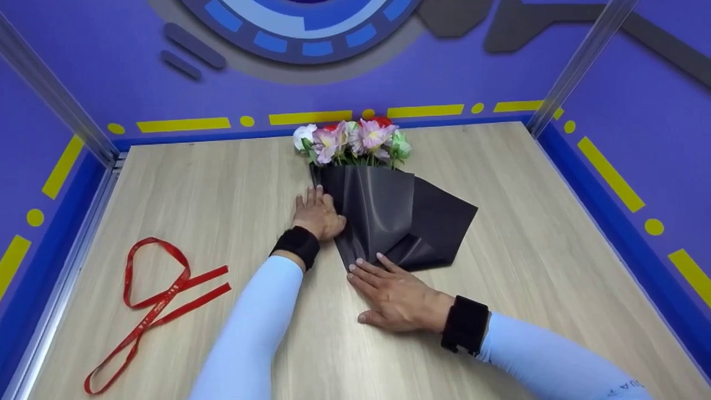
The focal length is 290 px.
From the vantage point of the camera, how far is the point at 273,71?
2.220ft

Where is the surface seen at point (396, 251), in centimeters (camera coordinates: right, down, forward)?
(9.2, 11.8, 60.5)

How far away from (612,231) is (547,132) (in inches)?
12.85

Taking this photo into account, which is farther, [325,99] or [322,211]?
[325,99]

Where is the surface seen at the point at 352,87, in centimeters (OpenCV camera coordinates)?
(0.2, -27.2, 74.3)

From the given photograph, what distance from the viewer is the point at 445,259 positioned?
603 millimetres

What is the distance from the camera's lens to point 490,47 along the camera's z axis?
2.251 ft

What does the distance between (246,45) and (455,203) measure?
1.910 feet

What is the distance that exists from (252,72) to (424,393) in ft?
2.372

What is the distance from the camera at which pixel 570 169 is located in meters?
0.806

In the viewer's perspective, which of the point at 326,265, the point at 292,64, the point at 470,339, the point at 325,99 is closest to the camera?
the point at 470,339

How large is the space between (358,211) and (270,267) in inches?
10.18

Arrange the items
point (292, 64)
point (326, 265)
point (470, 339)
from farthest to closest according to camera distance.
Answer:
point (292, 64)
point (326, 265)
point (470, 339)

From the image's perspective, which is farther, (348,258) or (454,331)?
(348,258)

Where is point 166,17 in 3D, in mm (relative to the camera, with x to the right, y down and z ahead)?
(-352, -337, 560)

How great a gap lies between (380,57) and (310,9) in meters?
0.189

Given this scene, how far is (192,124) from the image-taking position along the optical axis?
0.753 meters

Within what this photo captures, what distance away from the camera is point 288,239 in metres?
0.500

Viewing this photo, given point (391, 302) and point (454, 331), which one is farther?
point (391, 302)

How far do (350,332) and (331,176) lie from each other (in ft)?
1.128

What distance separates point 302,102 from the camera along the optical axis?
76.2 cm

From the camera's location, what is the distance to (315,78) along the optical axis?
709 millimetres

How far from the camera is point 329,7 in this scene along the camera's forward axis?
582 millimetres
